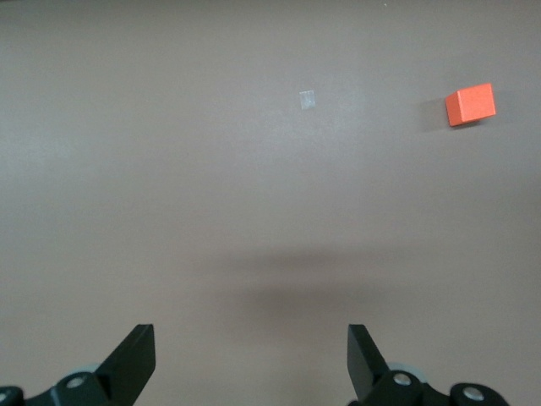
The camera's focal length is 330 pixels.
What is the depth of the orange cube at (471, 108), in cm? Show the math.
Actual size ≈ 5.1 cm
Edge pixels: (466, 88), (474, 120)
Size in pixels = √((474 − 466)² + (120 − 88)²) = 33 px
Depth = focal length × actual size ÷ size in pixels = 330 × 5.1 ÷ 33 = 51.0 cm
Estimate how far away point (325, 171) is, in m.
0.57
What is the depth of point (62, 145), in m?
0.62
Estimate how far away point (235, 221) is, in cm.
60.0
